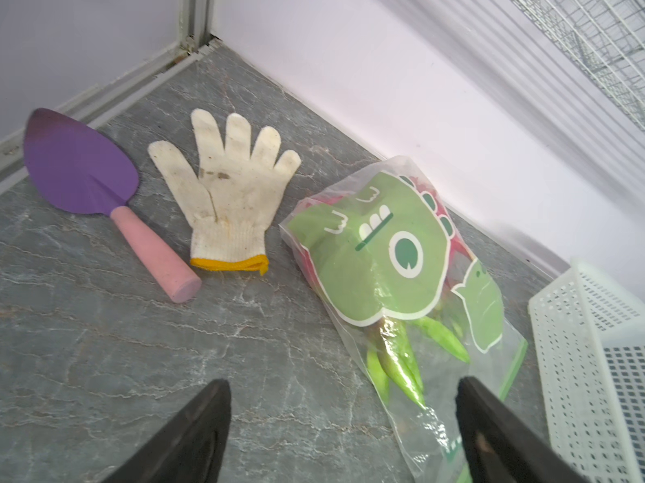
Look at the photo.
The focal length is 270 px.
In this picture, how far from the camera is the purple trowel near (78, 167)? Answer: Its depth is about 26.6 cm.
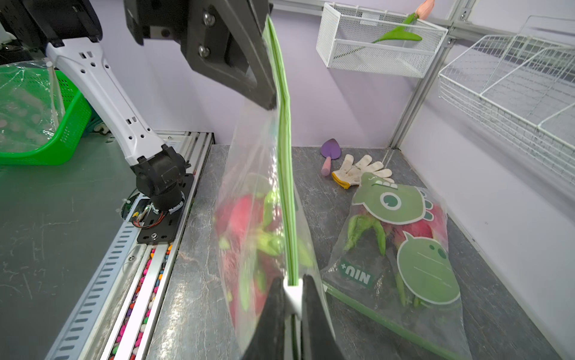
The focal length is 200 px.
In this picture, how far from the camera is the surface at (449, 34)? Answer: Its depth is about 59.3 cm.
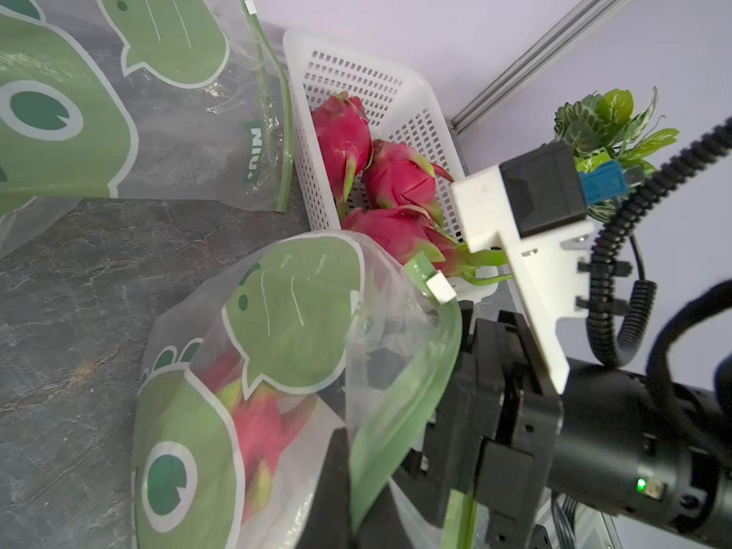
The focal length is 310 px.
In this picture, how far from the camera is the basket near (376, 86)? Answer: Its depth is about 47.7 cm.
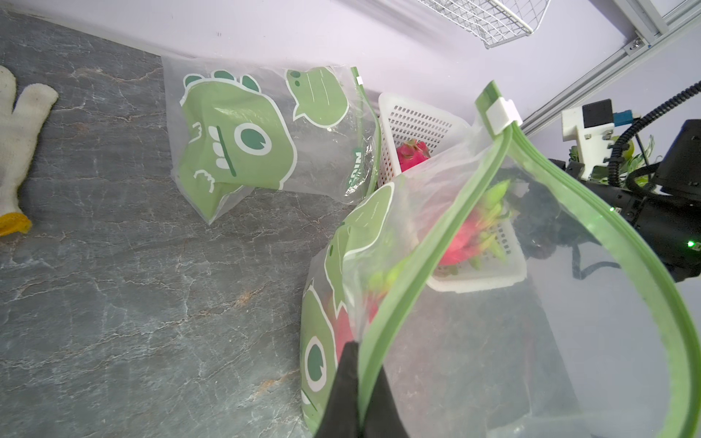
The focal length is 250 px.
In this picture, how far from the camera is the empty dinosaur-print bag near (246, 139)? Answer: Its depth is about 29.9 cm.
